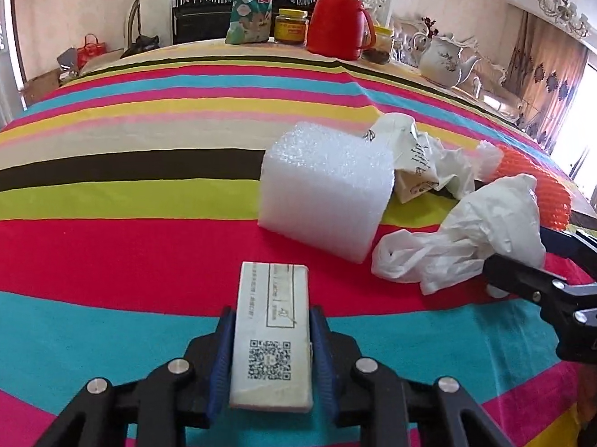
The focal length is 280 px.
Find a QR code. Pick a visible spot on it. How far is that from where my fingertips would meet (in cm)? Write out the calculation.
Where the fingertips would meet: pixel (272, 318), depth ≈ 13.1 cm
QR code: pixel (269, 360), depth ≈ 10.1 cm
Ahead = object depth - fingertip depth = 10.1 - 13.1 = -3.0 cm
Right of the fingertips ≈ -0.1 cm
Down from the fingertips ≈ 1.0 cm
Distance = sqrt(ahead^2 + right^2 + down^2) = sqrt((-3.0)^2 + (-0.1)^2 + 1.0^2) = 3.2 cm
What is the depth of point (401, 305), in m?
0.143
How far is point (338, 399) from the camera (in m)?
0.066
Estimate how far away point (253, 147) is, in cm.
23.0
